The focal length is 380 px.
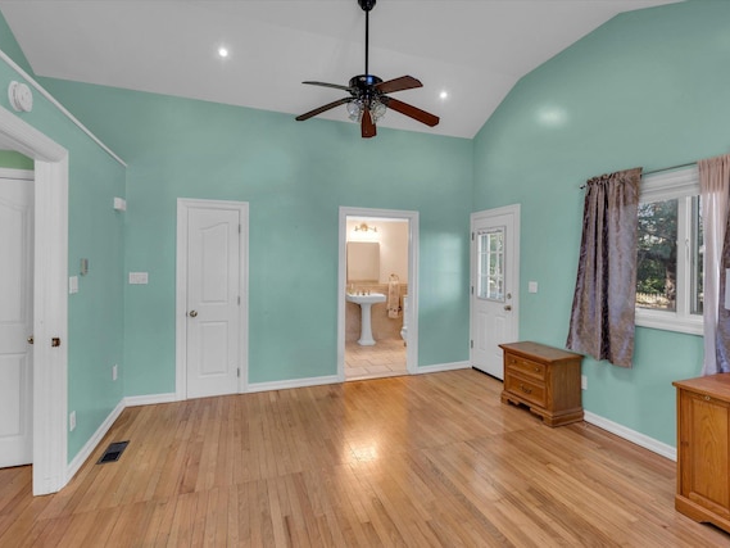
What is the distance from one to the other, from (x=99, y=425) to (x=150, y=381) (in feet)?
2.61

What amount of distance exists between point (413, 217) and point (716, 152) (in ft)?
9.76

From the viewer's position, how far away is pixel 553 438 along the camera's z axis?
307cm

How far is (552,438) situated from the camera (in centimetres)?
307

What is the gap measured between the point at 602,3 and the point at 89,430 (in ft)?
17.1

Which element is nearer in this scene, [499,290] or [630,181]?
[630,181]

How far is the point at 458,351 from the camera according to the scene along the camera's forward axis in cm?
509

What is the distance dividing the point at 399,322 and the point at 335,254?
283 cm

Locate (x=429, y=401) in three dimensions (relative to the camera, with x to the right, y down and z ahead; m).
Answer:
(0.68, 1.33, 3.94)

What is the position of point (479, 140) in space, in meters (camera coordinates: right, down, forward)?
(1.53, -1.77, 4.96)

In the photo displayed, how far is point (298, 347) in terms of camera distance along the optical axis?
442 centimetres

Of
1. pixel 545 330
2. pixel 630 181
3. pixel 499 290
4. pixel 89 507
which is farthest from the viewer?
pixel 499 290

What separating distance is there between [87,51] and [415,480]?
443 cm

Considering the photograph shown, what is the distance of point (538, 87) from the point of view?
394cm

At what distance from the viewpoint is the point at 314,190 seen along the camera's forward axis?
4.44m

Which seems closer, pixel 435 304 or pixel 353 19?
pixel 353 19

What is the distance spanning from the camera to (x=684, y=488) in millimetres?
2105

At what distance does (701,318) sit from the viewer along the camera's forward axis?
2593 mm

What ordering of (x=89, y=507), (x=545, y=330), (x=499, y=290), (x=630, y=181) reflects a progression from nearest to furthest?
(x=89, y=507) → (x=630, y=181) → (x=545, y=330) → (x=499, y=290)

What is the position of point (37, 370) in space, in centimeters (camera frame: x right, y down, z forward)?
(-200, 59, 242)

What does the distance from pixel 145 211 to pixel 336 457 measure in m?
3.03

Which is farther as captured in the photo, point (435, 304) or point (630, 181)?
point (435, 304)

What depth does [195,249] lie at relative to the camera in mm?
4062
